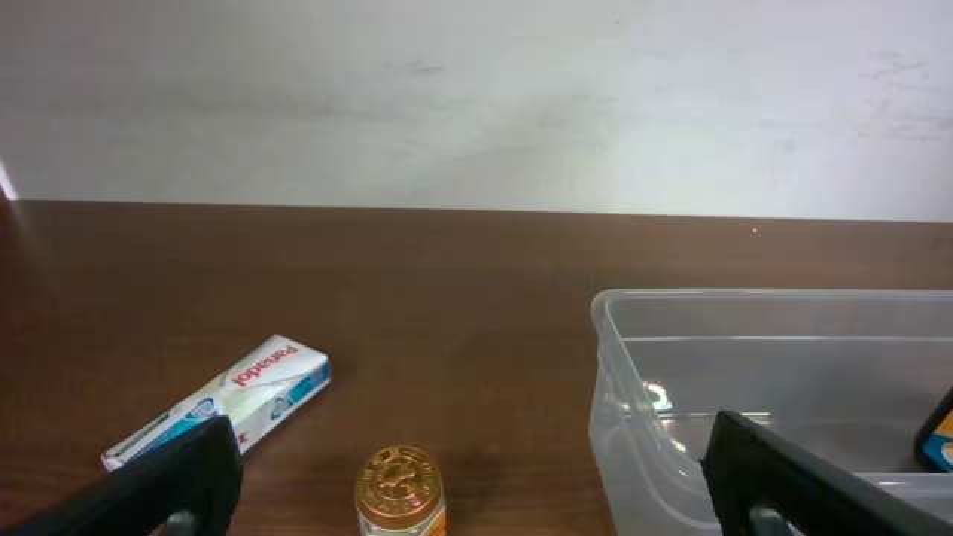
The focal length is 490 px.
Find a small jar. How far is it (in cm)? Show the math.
Location: (398, 493)
Endpoints: (356, 490), (442, 490)
Apparent size = 442 − 356 = 86 px
Actual size ≈ 4.0 cm
Depth = focal length × actual size ÷ apparent size = 490 × 4.0 ÷ 86 = 22.8 cm
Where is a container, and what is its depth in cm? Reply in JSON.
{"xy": [825, 362], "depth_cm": 31.3}
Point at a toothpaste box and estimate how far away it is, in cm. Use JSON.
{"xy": [256, 393], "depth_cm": 29.9}
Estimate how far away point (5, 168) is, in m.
0.60
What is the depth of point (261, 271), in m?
0.48
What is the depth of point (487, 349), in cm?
39.2
